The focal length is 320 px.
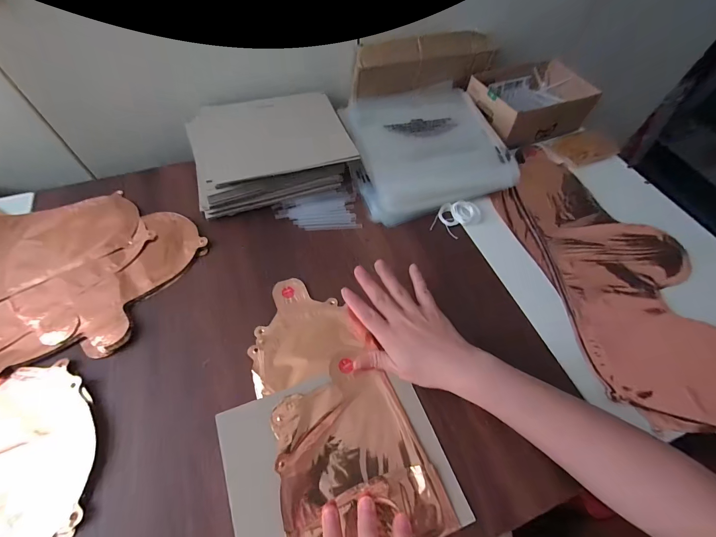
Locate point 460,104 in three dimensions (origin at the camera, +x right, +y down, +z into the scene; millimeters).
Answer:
(171, -276, 534)

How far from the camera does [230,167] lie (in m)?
0.486

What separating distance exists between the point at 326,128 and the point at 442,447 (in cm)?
47.8

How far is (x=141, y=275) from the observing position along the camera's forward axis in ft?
1.281

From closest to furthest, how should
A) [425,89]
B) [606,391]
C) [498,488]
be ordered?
[498,488]
[606,391]
[425,89]

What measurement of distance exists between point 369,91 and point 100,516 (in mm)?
599

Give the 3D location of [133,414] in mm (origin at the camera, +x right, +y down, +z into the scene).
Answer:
(-216, 140, 307)

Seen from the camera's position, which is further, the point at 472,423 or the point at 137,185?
the point at 137,185

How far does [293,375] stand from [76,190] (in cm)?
43.4

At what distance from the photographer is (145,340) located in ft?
1.137

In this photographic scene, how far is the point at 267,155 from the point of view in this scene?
0.509m

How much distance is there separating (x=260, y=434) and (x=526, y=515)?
24.6cm

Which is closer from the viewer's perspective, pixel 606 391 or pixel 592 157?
pixel 606 391

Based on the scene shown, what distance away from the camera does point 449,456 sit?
30.4cm

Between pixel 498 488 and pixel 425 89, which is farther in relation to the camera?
pixel 425 89

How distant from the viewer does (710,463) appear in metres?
0.633

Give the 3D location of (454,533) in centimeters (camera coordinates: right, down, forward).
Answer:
(8.3, 22.6, 27.2)

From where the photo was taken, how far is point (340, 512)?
0.276m

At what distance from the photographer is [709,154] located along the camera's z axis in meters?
0.494

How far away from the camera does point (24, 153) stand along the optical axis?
62.6 centimetres

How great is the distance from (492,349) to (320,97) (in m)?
0.454

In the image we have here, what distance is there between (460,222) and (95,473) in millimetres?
483

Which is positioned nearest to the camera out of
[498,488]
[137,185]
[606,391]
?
[498,488]
